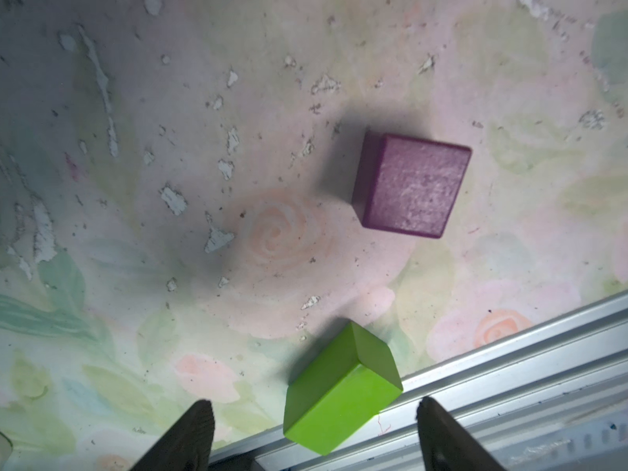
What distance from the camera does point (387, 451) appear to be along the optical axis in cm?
18.1

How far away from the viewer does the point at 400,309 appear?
0.446ft

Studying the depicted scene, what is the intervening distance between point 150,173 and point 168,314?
2.69 inches

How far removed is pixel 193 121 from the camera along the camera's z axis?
10.4 cm

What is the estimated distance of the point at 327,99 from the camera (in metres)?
0.101

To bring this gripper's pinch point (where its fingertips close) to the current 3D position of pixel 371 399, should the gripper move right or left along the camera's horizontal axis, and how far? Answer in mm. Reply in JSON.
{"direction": "right", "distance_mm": 26}

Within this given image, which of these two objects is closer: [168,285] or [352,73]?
[352,73]

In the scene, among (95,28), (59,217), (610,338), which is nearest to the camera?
(95,28)

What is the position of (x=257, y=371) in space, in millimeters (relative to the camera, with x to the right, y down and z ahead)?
(-33, 75, 152)

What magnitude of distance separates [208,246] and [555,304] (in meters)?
0.178

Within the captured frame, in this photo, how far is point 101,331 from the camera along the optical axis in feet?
0.463

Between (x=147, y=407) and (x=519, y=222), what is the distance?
229 mm

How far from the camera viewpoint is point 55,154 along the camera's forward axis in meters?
0.108

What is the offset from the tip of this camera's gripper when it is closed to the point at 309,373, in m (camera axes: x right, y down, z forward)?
(-0.003, 0.017, 0.049)

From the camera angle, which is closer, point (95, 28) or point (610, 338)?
point (95, 28)

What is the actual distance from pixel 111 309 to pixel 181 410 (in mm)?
77

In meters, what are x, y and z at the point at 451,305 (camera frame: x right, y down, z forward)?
(0.071, 0.034, 0.135)

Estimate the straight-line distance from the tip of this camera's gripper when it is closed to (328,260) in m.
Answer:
0.054

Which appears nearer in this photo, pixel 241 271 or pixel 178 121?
pixel 178 121

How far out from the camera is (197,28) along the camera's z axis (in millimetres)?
93

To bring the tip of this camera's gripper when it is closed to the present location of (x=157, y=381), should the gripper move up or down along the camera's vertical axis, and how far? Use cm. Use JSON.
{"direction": "down", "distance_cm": 2.8}

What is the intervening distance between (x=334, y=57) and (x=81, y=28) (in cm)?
8.7

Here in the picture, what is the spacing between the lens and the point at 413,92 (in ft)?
0.328

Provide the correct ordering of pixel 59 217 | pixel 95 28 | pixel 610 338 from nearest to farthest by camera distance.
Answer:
1. pixel 95 28
2. pixel 59 217
3. pixel 610 338

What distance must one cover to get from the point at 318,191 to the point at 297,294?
51mm

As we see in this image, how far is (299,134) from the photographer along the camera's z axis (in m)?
0.105

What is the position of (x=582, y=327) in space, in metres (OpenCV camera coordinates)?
(0.149, 0.048, 0.143)
